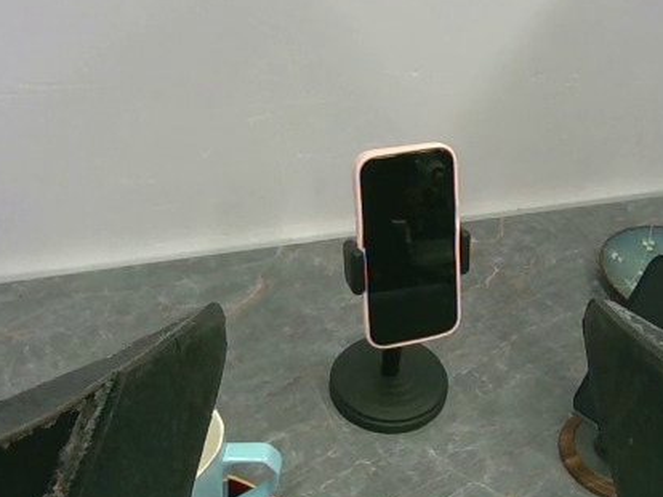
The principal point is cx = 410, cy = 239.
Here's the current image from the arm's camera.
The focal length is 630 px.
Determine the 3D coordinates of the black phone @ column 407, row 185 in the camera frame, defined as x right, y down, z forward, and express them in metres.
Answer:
(-0.002, -0.038, 0.439)
